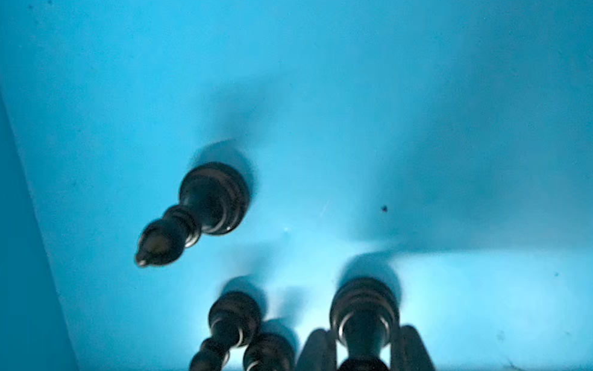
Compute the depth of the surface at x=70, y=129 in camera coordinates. The depth is 13.3 centimeters.
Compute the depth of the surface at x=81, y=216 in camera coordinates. The depth is 14.3 centimeters.
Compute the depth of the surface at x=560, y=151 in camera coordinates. The depth is 9.3 centimeters.
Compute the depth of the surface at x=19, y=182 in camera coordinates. The depth is 14.2 centimeters.
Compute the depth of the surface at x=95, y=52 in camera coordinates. The depth is 12.3 centimeters.
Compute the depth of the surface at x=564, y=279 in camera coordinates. The depth is 10.4 centimeters.
